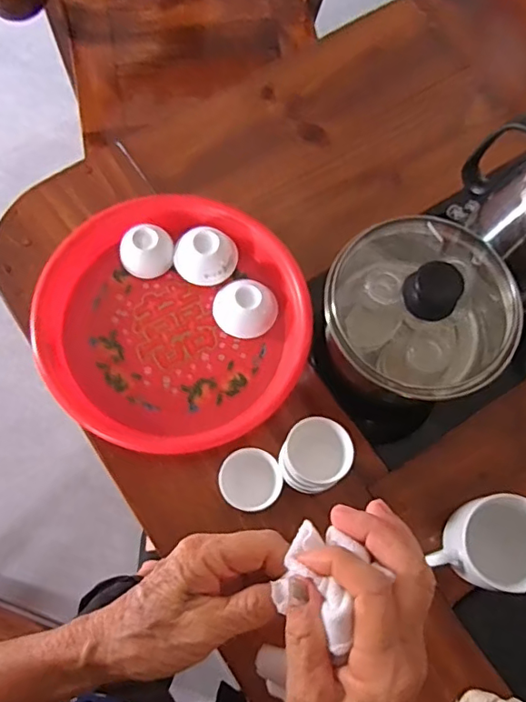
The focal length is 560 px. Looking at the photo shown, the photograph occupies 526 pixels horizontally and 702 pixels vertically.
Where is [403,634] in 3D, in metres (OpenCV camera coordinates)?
(0.066, 0.133, 0.252)

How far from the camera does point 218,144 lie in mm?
649

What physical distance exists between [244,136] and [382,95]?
16.4 centimetres

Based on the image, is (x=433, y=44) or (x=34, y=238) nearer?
(x=34, y=238)

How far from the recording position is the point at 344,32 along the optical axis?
71.6cm

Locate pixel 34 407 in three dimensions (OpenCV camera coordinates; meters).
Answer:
(-0.515, 0.129, 1.209)

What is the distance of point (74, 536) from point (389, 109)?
973mm

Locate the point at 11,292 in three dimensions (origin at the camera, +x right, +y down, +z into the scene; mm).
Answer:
(-255, -58, 557)

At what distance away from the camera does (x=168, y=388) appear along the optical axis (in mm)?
522

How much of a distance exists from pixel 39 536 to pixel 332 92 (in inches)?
38.67

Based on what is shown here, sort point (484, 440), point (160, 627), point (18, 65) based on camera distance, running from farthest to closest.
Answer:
point (18, 65) → point (484, 440) → point (160, 627)

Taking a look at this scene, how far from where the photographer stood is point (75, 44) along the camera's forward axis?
3.687 ft

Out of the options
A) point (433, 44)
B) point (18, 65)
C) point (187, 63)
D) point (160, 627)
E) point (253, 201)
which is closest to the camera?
point (160, 627)

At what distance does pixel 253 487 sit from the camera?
1.643ft

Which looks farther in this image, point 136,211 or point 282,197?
point 282,197

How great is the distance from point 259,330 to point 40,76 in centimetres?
137.1

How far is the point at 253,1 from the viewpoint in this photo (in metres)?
1.189

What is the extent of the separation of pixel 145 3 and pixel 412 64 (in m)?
0.719

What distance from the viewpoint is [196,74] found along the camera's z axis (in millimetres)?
1190

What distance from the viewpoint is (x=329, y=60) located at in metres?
0.693

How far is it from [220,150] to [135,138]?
0.306 ft

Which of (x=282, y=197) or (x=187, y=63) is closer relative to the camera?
(x=282, y=197)

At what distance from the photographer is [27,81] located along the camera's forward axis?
155.1 cm
